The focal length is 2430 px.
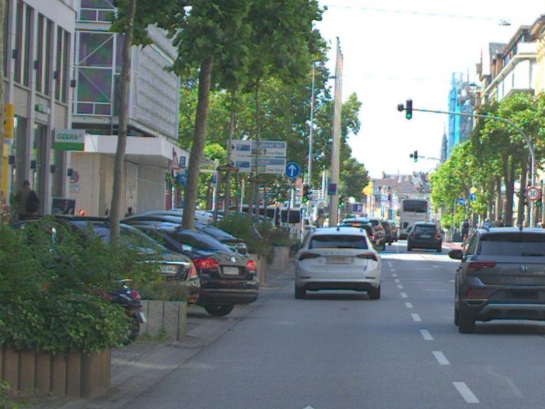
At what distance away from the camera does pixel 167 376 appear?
2446cm

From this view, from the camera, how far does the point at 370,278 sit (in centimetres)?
4864

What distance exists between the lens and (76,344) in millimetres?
20785

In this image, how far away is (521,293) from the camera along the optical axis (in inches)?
1340

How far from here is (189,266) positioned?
36452 mm

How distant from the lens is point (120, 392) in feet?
71.7

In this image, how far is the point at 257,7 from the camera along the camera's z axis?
4380 cm

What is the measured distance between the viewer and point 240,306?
40.6m

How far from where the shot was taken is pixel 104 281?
2245 cm
